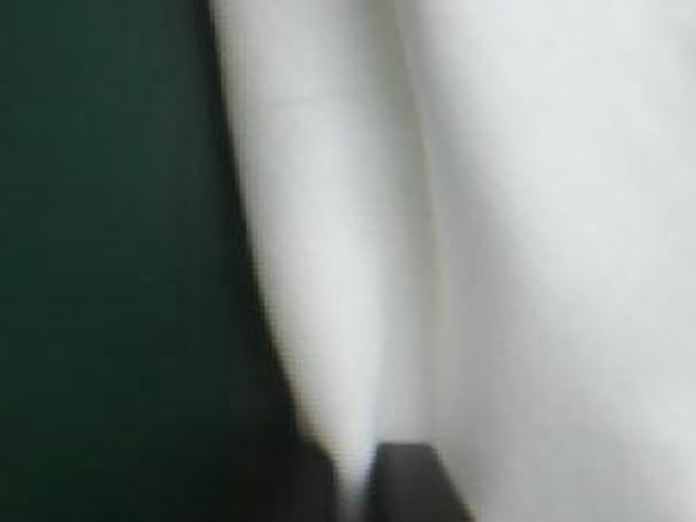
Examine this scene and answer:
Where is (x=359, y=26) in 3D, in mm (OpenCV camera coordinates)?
(1, -28, 132)

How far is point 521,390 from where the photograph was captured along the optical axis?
13.1 centimetres

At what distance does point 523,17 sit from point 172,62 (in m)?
0.042

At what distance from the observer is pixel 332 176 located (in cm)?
13.1

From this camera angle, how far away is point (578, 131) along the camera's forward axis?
0.135 metres

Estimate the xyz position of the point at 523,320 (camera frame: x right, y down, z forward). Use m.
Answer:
(0.020, 0.007, 0.131)

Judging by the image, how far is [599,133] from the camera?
5.36 inches

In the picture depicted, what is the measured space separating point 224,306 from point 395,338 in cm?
2.1

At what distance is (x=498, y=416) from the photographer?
130mm

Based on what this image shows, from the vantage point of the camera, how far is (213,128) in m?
0.125

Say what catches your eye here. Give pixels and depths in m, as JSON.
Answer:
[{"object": "white T-shirt", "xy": [635, 194], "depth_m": 0.137}]

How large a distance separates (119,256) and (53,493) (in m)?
0.026

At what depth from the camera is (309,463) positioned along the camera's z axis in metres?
0.110

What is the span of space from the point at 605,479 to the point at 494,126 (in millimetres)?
43

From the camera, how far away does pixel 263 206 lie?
12.9 cm
